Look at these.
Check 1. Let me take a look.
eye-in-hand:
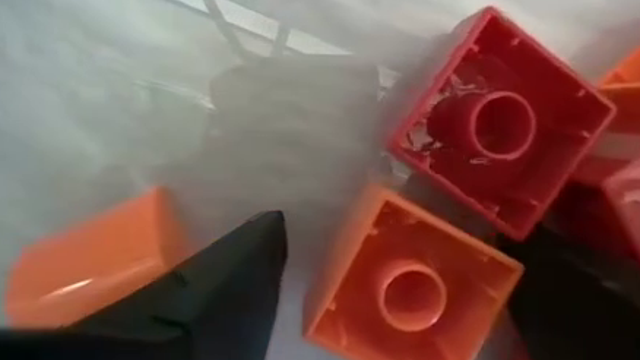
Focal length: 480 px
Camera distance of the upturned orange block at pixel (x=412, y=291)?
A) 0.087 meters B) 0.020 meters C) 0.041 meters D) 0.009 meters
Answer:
A
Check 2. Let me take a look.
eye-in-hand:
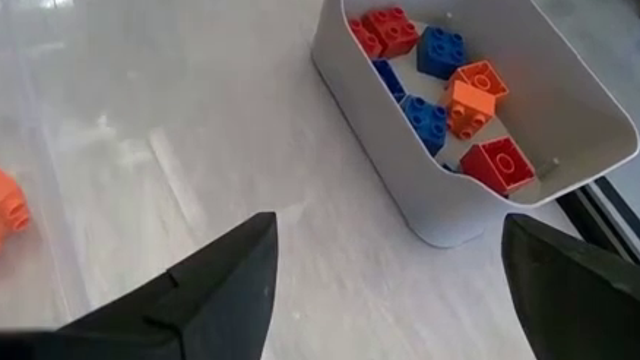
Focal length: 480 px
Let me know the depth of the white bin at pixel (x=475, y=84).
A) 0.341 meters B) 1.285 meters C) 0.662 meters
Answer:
A
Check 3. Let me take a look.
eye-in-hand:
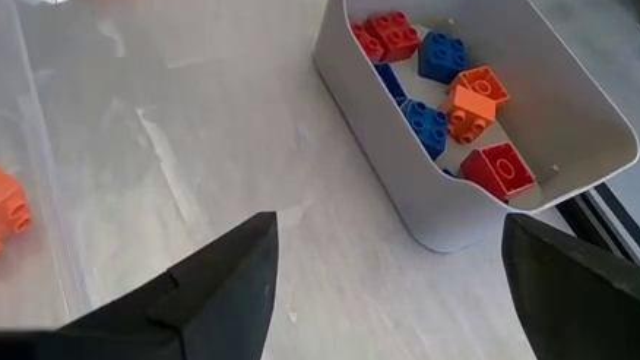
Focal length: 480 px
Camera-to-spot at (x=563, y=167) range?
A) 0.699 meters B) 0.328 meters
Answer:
B
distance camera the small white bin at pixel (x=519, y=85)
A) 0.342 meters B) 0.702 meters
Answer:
A
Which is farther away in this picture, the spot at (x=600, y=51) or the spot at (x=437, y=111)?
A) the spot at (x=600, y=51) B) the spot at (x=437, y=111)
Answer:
A
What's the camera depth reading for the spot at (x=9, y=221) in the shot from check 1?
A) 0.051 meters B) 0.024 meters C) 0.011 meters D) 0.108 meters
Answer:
D
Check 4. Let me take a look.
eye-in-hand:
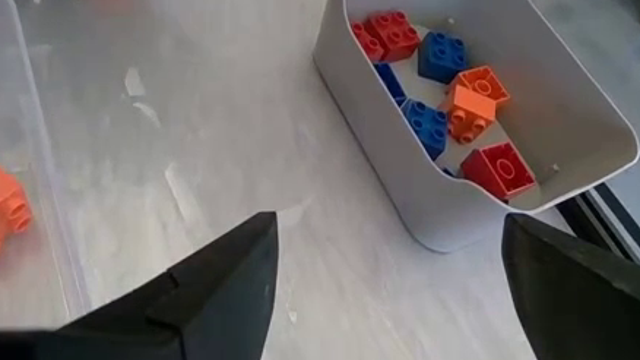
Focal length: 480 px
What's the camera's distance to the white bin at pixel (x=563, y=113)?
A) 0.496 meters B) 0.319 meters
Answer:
B
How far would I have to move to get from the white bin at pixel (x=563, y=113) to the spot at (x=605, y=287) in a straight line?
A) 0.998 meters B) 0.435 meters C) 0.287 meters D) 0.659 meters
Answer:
C
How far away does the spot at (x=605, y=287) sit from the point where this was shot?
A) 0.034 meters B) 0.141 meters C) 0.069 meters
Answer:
C
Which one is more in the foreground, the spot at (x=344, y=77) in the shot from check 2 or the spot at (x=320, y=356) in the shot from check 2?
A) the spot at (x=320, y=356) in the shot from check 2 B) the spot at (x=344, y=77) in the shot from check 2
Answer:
A
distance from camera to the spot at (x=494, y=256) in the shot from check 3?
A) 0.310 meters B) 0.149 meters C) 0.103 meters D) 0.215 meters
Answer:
A
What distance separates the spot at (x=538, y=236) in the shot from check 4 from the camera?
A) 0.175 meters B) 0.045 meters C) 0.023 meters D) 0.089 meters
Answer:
D
